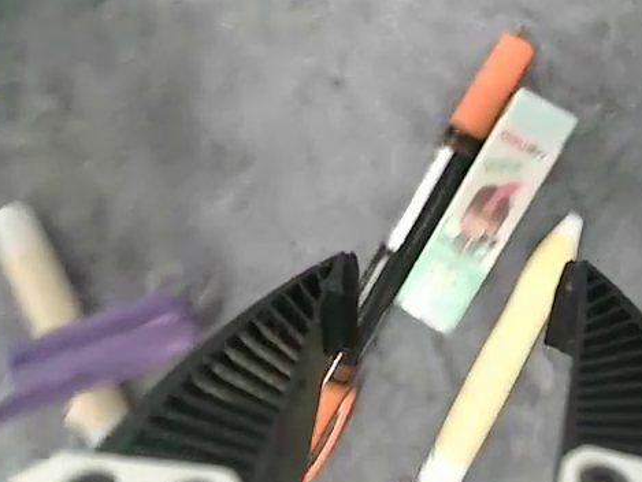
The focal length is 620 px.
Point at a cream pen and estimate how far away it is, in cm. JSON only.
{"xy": [504, 359], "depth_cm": 15.6}
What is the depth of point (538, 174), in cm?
14.8
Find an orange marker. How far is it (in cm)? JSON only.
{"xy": [434, 182], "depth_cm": 15.8}
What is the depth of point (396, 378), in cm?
17.1
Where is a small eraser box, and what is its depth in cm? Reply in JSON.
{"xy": [488, 208], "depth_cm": 15.0}
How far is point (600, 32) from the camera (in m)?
0.158
